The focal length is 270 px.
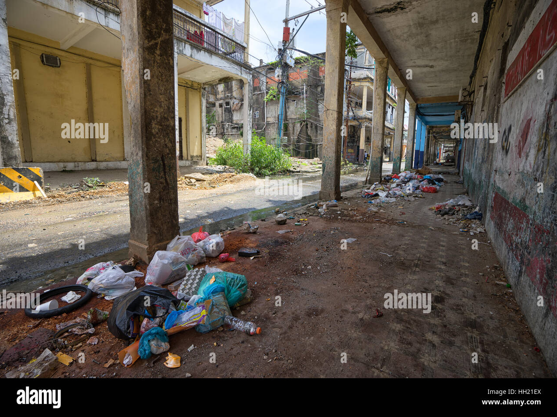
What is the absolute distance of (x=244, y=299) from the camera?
7.05 ft

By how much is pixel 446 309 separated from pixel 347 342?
94 centimetres

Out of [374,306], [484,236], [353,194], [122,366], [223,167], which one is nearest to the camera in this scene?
[122,366]

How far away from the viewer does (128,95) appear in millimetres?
2713

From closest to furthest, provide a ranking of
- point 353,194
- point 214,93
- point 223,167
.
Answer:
point 353,194 < point 223,167 < point 214,93

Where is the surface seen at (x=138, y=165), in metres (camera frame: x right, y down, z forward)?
(-1.40, -0.42, 2.72)

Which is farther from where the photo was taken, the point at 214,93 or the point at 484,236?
the point at 214,93

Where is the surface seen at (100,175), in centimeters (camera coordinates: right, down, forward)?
(-603, -113, 924)

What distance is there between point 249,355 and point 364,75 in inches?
934

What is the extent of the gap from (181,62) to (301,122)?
1301cm

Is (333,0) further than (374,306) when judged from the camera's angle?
Yes

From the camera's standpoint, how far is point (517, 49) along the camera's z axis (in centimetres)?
313

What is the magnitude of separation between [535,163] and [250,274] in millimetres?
2548

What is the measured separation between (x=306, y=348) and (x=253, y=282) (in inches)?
37.5

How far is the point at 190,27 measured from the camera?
35.2 feet

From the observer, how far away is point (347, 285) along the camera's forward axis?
8.05 ft

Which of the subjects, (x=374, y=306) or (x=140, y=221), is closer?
(x=374, y=306)

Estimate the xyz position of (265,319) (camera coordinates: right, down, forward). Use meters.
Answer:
(-0.09, 0.80, 1.95)

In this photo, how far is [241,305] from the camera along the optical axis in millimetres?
2127

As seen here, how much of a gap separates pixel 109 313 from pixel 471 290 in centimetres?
291

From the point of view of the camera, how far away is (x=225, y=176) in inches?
394

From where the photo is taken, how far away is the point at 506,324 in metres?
1.91
